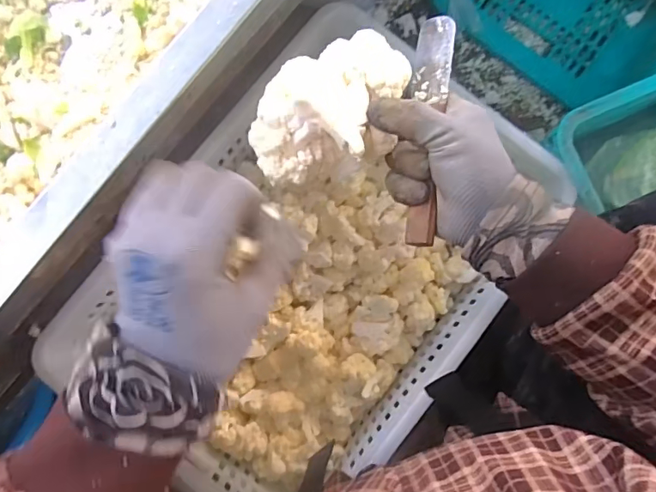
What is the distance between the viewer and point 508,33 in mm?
872

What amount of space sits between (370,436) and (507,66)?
68.2cm

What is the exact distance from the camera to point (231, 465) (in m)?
0.59

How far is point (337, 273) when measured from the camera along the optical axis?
1.945 feet

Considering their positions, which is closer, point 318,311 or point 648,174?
point 318,311

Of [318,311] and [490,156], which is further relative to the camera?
[318,311]

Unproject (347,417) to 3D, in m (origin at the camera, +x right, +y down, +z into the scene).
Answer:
(0.023, 0.208, 0.589)

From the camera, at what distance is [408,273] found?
1.918ft

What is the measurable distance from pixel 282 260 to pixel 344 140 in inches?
3.52

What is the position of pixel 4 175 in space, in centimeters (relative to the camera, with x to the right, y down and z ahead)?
(-25.2, -5.5, 37.6)

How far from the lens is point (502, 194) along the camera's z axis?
0.960 feet

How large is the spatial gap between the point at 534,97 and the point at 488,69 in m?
0.10

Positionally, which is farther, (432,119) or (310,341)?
(310,341)

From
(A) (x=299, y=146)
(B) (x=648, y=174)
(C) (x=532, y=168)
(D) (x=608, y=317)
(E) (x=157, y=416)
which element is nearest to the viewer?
(E) (x=157, y=416)

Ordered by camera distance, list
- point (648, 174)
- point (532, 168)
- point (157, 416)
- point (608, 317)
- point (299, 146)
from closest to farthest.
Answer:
point (157, 416)
point (608, 317)
point (299, 146)
point (532, 168)
point (648, 174)

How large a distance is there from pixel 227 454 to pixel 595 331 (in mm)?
470

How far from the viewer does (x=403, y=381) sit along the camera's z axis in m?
0.58

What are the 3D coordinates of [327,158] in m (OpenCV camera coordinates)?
(0.000, -0.063, 0.350)

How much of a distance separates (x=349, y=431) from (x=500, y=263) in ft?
1.22

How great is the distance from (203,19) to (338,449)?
49.3 cm

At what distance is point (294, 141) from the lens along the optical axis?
32.6 centimetres

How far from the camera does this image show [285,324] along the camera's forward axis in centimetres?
57.1

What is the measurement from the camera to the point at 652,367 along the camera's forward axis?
0.28 m
